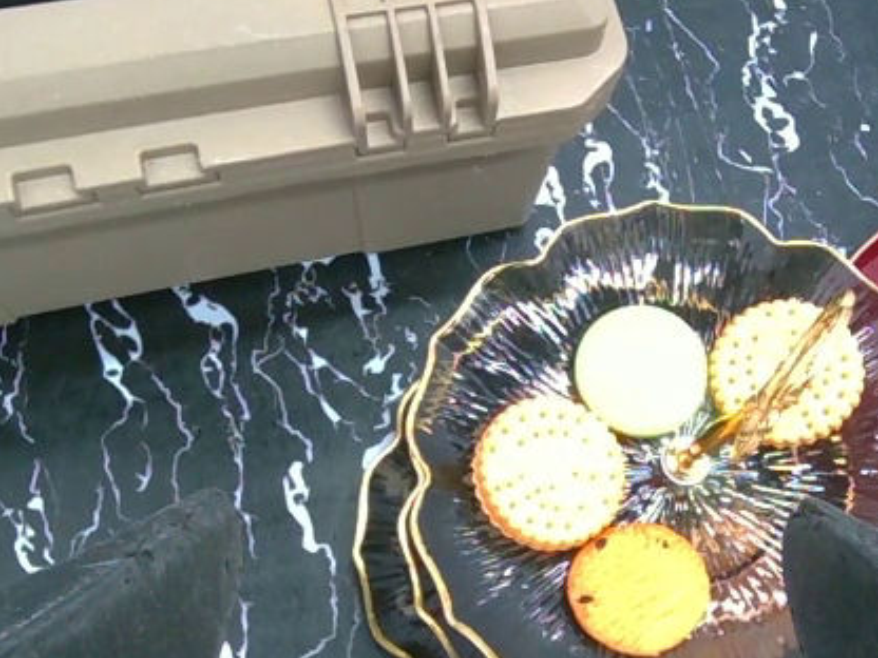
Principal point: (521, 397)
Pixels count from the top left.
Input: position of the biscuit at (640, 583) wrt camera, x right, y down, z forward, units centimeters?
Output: (3.6, 5.6, 27.7)
